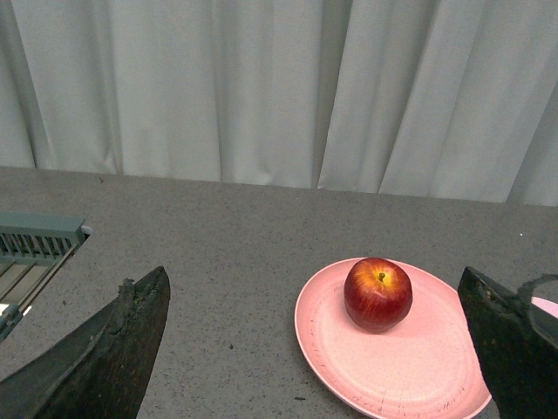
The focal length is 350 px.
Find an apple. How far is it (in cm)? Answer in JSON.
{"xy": [377, 294], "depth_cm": 38.1}
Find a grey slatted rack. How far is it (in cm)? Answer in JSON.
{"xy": [30, 249], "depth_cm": 57.6}
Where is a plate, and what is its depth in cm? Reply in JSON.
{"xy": [392, 367], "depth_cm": 37.8}
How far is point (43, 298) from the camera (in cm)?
44.4
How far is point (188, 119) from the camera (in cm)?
65.0
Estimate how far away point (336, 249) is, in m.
0.558
